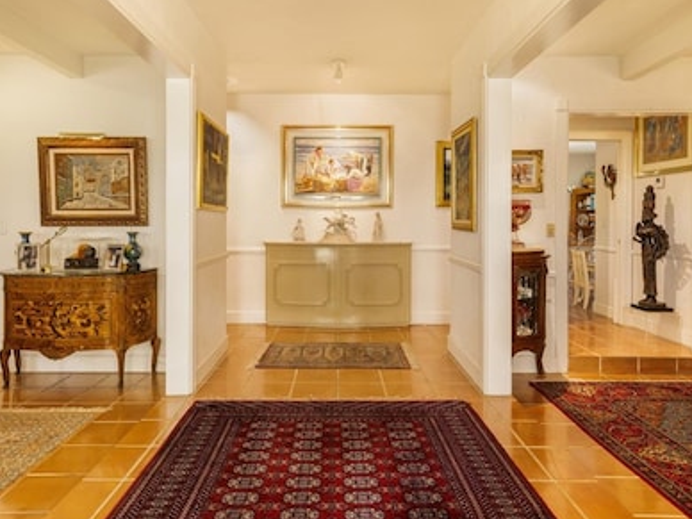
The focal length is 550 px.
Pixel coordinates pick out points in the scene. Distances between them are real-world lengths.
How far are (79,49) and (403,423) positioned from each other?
144 inches

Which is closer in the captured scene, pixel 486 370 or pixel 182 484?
pixel 182 484

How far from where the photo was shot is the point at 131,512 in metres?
2.28

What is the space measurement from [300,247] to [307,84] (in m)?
1.77

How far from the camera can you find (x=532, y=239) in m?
4.69

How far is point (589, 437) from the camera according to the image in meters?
3.14

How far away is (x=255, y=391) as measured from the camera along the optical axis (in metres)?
3.91

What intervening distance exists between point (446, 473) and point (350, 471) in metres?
0.45

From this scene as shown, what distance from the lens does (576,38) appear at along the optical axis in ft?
13.4

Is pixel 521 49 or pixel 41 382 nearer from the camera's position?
pixel 521 49

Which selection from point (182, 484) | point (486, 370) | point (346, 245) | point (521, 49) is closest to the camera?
point (182, 484)

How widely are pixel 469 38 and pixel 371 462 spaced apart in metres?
3.17

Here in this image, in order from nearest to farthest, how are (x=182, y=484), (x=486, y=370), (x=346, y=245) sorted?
(x=182, y=484) → (x=486, y=370) → (x=346, y=245)

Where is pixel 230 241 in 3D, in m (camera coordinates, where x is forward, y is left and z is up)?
(6.43, 1.35, 0.22)

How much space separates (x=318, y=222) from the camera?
6.42 m

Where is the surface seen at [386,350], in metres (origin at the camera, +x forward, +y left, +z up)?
(5.19, -0.37, -0.84)

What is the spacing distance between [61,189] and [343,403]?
2.84 m

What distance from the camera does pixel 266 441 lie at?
119 inches

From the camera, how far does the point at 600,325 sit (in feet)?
20.1

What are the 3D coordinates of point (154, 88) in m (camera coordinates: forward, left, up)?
(4.39, 1.56, 1.40)

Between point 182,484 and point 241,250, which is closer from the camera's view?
point 182,484

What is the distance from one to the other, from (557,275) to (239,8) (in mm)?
3200

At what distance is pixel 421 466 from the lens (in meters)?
2.73
